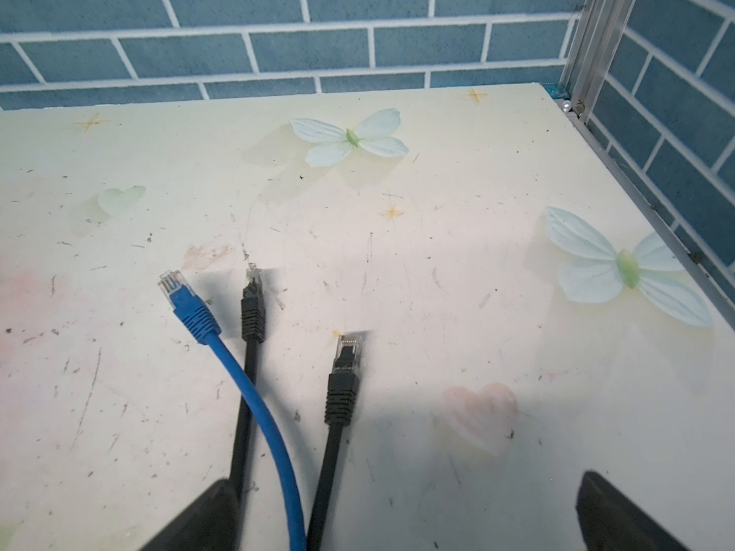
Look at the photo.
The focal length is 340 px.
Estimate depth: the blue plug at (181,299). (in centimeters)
18.7 centimeters from the camera.
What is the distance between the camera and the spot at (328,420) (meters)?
About 0.155 meters.
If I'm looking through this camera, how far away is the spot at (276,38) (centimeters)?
Around 37.6 centimeters.
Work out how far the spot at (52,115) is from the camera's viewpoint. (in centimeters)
Depth: 37.8 centimeters.
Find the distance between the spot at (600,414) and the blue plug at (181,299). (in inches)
About 8.5 inches.
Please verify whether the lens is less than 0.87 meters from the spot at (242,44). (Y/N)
Y.
